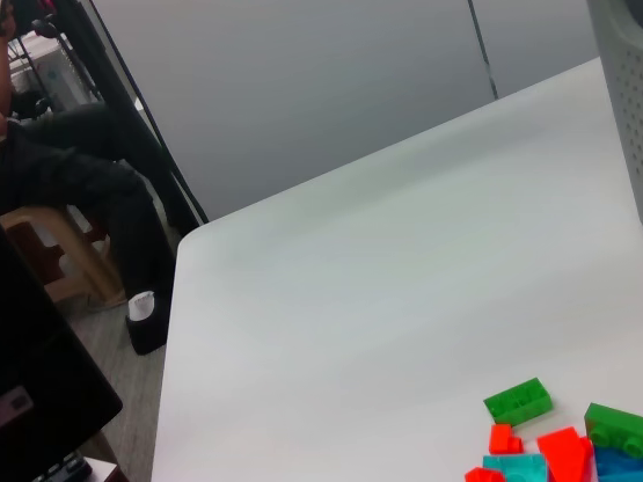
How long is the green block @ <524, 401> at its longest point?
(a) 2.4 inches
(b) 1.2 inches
(b)

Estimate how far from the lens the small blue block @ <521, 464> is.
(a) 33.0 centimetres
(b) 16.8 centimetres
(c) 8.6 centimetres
(a)

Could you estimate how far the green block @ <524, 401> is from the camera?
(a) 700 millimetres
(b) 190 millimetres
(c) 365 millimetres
(c)

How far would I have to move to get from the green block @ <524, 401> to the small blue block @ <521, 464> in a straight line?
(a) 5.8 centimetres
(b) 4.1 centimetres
(b)

